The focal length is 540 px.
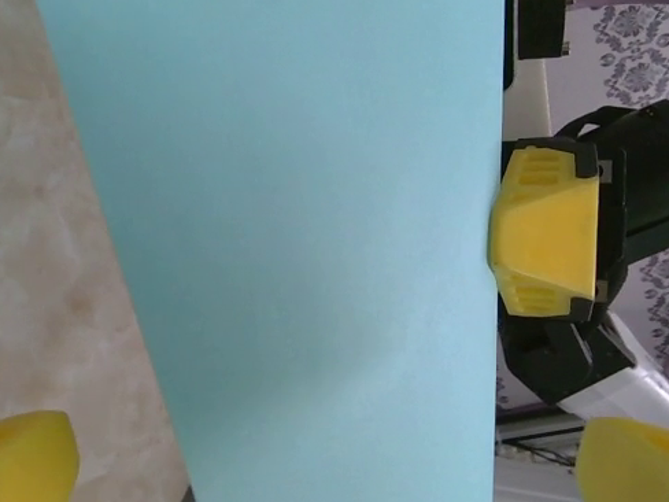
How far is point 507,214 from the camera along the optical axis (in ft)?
0.408

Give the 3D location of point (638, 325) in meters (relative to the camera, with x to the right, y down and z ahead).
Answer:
(0.372, 0.092, 0.666)

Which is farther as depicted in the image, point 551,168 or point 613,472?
point 551,168

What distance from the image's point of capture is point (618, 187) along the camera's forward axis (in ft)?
0.586

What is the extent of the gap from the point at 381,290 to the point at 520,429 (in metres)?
0.625

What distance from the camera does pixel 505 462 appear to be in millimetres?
436

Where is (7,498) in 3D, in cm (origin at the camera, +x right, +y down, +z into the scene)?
(-4.6, 3.5, 7.5)

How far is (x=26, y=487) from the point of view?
8.0cm

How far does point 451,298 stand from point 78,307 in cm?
32.1

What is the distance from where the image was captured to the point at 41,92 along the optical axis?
1.278ft

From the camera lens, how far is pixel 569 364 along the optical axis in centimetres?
29.8

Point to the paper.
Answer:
(291, 226)

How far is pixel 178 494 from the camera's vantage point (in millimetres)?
414

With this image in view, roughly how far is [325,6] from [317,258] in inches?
1.88

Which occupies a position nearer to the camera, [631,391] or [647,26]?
[631,391]

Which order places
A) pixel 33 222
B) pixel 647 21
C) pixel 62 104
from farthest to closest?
pixel 647 21 → pixel 62 104 → pixel 33 222

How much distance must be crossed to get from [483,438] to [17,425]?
0.113m

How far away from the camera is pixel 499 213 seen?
124 millimetres
